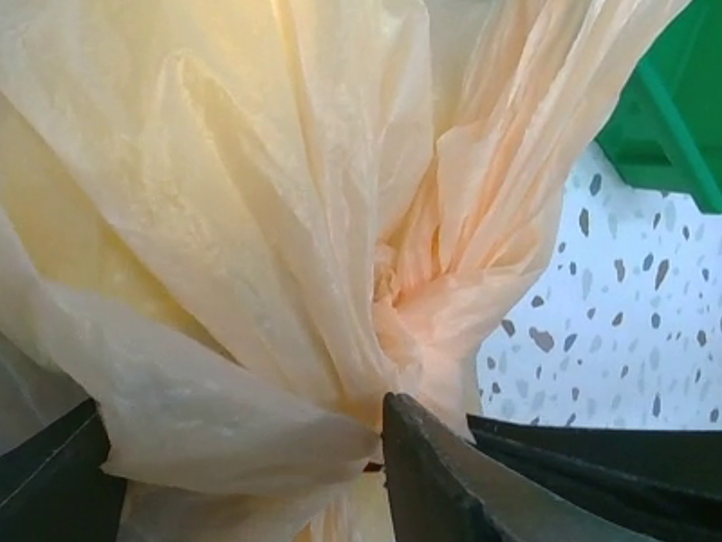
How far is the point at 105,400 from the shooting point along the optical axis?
4.95 inches

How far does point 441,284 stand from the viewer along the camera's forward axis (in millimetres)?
177

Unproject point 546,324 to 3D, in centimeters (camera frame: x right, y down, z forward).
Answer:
(11.6, 3.4, 45.6)

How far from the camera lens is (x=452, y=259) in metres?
0.177

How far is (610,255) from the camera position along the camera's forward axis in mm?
501

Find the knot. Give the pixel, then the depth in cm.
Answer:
(399, 295), 17.7 cm

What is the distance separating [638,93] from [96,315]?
1.118 ft

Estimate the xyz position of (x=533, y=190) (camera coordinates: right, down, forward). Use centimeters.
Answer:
(4.2, -2.0, 17.8)

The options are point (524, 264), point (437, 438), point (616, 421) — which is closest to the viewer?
point (437, 438)

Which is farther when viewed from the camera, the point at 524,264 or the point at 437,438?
the point at 524,264

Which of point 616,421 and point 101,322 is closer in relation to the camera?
point 101,322

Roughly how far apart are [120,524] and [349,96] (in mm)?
105

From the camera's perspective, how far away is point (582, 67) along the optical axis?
0.553ft

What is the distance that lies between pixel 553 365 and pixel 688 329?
200mm

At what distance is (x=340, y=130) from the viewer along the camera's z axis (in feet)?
0.501

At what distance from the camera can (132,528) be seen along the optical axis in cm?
14.6

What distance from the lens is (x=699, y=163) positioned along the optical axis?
42.7 centimetres

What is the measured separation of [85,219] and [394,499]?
0.263 feet
